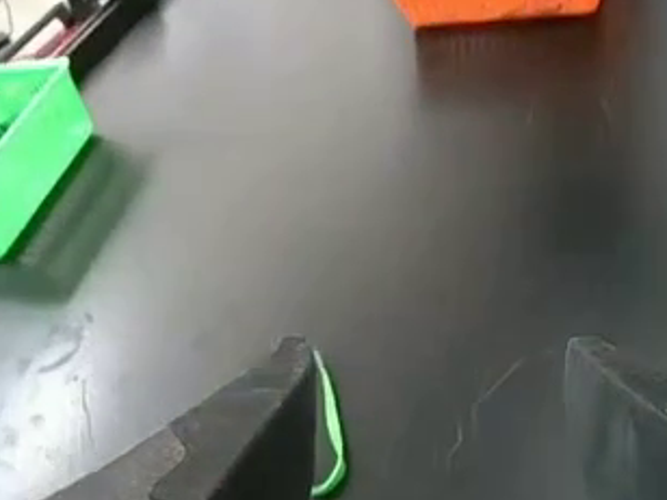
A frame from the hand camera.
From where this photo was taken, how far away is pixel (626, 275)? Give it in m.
Approximately 0.30 metres

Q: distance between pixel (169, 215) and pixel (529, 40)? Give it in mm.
Approximately 248 millimetres

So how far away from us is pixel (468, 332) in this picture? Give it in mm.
Approximately 312 millimetres

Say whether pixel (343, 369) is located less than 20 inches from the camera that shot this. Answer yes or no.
Yes

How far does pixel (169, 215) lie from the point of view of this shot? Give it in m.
Approximately 0.45 metres

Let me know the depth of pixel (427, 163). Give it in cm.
Approximately 39 centimetres

